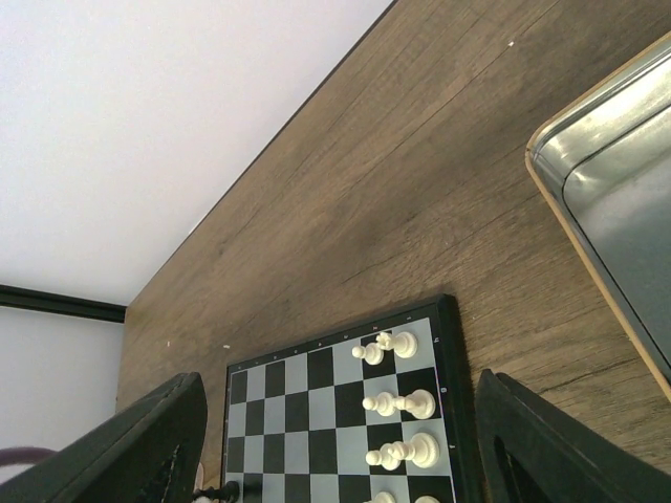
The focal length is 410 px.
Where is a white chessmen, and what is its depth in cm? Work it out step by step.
Location: (423, 451)
Endpoints: (411, 460), (421, 433)
Span in pixels = sqrt((421 - 411)^2 + (460 - 433)^2) = 29 px
True span ≈ 1.7 cm
Depth = focal length * true span / span in pixels = 410 * 1.7 / 29 = 24.0 cm
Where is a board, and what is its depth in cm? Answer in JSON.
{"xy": [299, 430], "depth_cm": 34.2}
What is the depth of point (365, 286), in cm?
35.3
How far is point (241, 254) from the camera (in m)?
0.534
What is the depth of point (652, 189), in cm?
21.3
